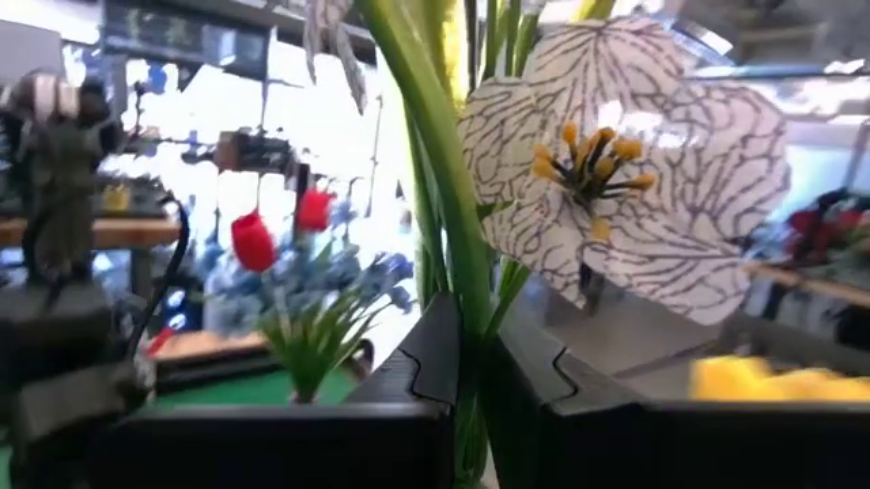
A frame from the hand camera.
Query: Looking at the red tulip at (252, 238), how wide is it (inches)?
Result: 1.3 in
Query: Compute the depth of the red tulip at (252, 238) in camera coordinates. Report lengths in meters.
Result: 0.378 m
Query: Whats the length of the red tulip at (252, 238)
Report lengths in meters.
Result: 0.050 m
